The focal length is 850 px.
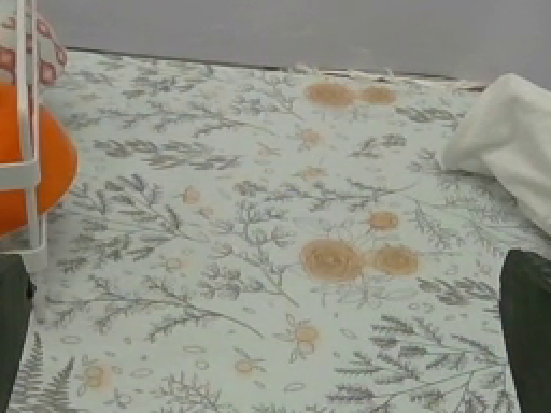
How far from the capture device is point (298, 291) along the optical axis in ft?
1.655

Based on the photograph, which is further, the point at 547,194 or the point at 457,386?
the point at 547,194

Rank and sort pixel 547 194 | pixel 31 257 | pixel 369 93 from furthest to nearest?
pixel 369 93 > pixel 547 194 > pixel 31 257

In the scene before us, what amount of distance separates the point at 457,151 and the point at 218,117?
183 millimetres

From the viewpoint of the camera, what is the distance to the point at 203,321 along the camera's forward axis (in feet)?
1.574

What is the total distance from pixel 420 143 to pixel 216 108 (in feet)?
0.523

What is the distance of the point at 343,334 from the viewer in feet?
1.570

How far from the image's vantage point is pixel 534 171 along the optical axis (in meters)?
0.551

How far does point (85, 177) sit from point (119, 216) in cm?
4.8

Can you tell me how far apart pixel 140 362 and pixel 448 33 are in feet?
1.371

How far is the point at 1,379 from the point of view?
5.35 inches

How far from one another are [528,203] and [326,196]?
0.133m

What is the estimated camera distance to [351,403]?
1.451 ft

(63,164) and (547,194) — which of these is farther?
(547,194)

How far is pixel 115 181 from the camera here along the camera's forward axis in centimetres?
57.5

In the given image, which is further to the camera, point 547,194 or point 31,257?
point 547,194

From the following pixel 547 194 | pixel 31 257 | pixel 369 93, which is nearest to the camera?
pixel 31 257

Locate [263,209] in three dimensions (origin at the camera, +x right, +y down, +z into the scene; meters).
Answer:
(-0.008, 0.002, 0.561)

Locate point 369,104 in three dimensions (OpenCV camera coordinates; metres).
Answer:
(0.075, -0.083, 0.680)

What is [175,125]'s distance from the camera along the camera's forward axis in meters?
0.634

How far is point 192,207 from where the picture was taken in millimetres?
558

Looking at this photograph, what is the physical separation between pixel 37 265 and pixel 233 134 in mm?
219

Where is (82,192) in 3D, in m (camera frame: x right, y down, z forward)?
(-0.128, -0.010, 0.562)
